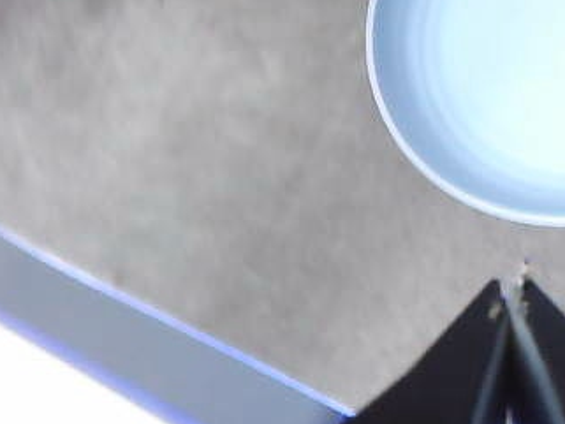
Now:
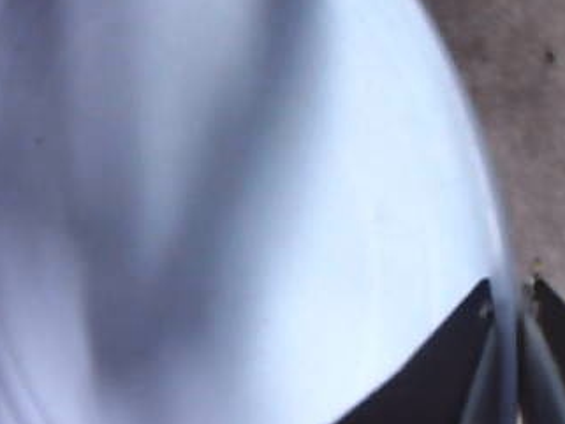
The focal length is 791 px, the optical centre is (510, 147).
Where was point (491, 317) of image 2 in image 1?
on the gripper
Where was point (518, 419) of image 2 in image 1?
on the gripper
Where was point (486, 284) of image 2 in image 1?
on the gripper
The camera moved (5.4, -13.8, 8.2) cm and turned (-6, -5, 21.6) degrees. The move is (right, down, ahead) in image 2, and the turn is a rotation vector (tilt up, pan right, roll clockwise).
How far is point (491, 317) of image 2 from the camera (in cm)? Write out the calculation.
In image 1: it moves with the camera, so can't triangulate
Estimated depth ≈ 11.4 cm
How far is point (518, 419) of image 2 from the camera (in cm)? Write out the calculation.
In image 1: it moves with the camera, so can't triangulate
Estimated depth ≈ 11.8 cm
